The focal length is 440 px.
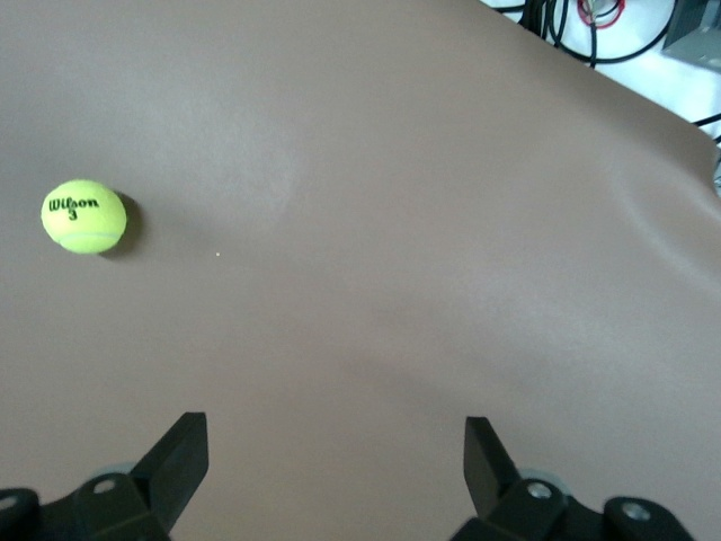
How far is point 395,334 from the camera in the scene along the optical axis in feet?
1.536

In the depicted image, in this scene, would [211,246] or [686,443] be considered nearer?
[211,246]

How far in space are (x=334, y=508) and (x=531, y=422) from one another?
0.785ft

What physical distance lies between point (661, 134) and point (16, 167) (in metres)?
0.669

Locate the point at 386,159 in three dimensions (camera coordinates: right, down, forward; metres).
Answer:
(0.024, -0.120, 0.452)

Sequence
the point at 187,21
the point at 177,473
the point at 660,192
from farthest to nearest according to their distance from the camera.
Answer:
the point at 660,192
the point at 187,21
the point at 177,473

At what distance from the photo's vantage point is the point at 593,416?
1.588 feet

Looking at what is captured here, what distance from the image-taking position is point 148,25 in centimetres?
43.3

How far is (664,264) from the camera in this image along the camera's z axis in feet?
1.545

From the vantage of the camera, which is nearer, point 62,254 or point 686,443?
point 62,254

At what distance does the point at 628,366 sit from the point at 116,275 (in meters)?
0.561

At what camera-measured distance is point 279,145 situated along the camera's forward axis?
1.467ft

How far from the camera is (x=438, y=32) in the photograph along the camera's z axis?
1.448ft

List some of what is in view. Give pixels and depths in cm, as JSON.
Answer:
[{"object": "tennis ball", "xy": [83, 215], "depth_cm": 38.9}]

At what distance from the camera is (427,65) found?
444 mm

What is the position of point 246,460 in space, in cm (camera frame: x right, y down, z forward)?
(-12.9, 20.2, 47.4)

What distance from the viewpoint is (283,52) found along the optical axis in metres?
0.439

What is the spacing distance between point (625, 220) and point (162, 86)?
503mm
